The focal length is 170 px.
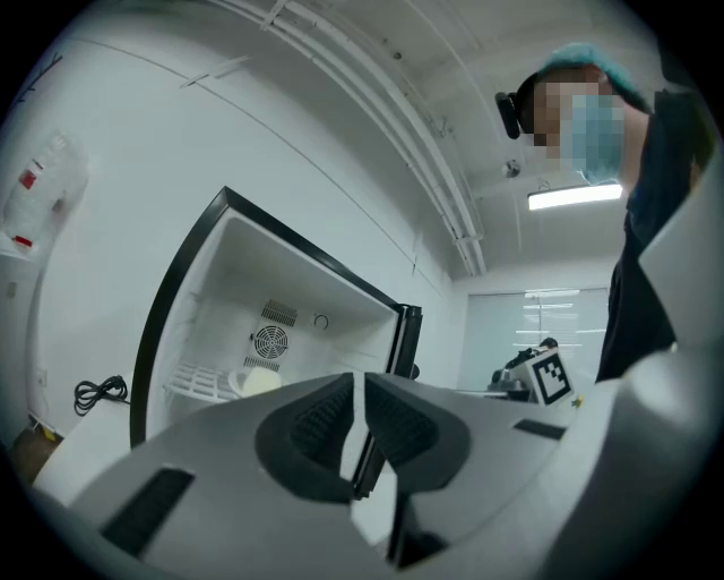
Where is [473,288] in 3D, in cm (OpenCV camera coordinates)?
(188.0, -1.4, 262.6)

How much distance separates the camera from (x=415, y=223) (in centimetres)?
196.9

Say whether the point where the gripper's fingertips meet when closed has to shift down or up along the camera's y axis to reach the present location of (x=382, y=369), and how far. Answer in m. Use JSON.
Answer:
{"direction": "down", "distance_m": 0.121}

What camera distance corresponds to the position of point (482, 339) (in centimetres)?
225.8

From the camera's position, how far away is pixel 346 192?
1213 millimetres

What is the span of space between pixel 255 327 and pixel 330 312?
0.208 metres

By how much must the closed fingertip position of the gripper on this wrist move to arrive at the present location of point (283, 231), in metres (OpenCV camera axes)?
(-0.120, -0.134, 0.110)

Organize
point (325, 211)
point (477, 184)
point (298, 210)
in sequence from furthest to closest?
point (477, 184)
point (325, 211)
point (298, 210)

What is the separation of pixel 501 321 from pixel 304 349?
2864 mm

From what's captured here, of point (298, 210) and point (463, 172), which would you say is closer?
point (298, 210)

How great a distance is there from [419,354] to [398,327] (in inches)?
69.52

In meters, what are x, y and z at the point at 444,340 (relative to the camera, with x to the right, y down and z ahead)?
(1.286, 0.818, 2.516)

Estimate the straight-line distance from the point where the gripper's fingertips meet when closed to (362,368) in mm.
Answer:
303

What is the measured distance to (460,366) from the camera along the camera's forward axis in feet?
7.536

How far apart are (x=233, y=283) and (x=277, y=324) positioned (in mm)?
142

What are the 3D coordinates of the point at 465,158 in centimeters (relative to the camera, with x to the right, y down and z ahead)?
(126.2, -162.1, 161.6)

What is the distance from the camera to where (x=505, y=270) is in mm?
2335

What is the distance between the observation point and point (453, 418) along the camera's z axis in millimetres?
53

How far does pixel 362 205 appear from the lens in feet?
4.352

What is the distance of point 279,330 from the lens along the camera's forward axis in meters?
0.394

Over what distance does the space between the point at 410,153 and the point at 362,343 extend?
166.3 centimetres

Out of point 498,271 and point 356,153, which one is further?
point 498,271

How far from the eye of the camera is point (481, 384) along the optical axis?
2.007m

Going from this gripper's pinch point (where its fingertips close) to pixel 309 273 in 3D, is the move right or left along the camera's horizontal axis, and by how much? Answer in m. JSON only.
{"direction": "left", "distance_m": 0.099}

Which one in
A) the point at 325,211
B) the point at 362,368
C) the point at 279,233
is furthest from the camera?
the point at 325,211

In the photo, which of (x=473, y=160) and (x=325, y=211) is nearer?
(x=325, y=211)

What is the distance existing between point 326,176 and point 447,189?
1295 millimetres
